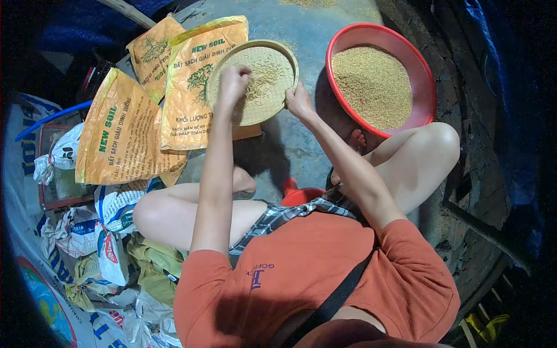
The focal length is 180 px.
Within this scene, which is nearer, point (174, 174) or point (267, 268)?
point (267, 268)

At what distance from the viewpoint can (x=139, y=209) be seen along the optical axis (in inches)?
10.69

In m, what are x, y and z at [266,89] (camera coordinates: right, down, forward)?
(-0.027, -0.220, 0.429)

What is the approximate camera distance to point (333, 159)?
0.35m

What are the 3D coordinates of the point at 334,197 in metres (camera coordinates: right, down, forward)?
(0.139, 0.059, 0.414)

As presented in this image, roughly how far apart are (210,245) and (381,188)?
306mm

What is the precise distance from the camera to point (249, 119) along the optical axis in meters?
0.45

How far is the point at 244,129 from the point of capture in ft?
2.10

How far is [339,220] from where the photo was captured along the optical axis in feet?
1.09

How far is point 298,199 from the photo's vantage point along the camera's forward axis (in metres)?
0.52

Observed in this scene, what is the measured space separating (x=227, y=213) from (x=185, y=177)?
0.49 meters

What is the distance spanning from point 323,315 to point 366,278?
71mm

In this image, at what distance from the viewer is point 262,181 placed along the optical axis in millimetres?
675

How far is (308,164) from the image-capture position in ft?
2.13

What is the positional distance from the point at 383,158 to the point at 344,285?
0.944 feet

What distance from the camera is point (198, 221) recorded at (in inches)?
11.57

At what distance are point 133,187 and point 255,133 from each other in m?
0.55

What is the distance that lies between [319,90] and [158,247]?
100.5 cm

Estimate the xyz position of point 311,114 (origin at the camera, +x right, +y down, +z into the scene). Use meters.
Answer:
(0.072, -0.122, 0.352)
